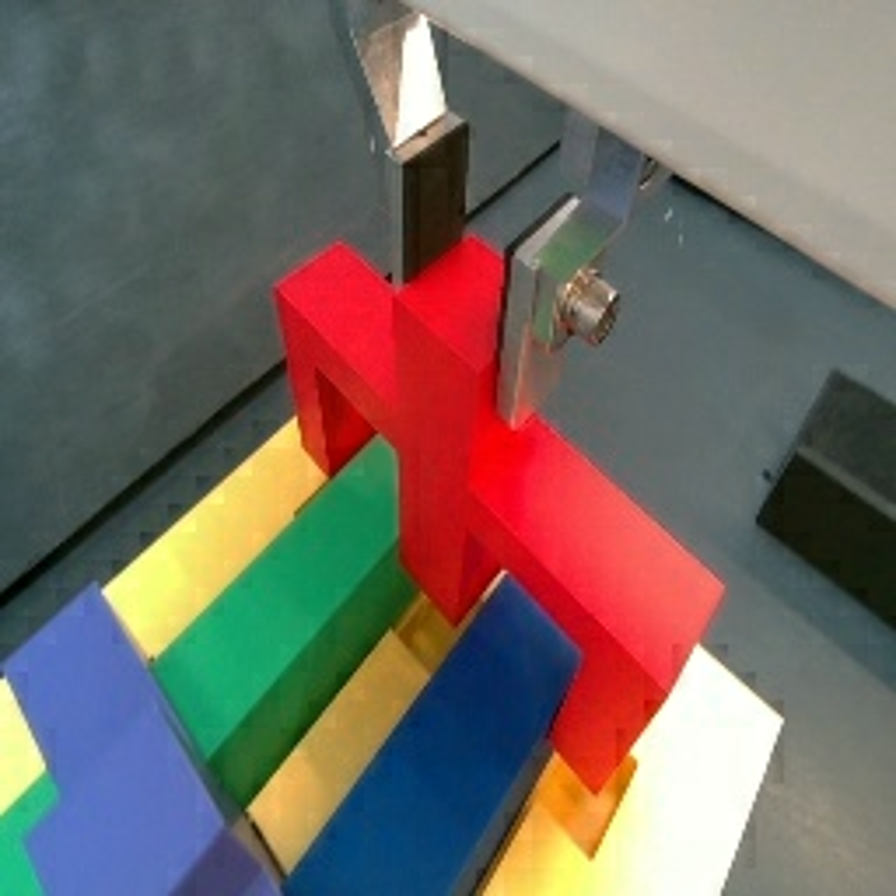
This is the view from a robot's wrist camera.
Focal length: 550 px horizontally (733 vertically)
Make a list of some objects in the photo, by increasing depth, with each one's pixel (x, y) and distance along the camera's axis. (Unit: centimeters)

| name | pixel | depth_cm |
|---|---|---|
| blue block | [141, 820] | 11.7 |
| blue block | [78, 680] | 16.1 |
| blue block | [432, 810] | 16.3 |
| yellow block | [677, 827] | 18.5 |
| green block | [278, 645] | 18.6 |
| yellow block | [299, 799] | 18.7 |
| yellow block | [208, 547] | 23.8 |
| black block | [831, 502] | 27.6 |

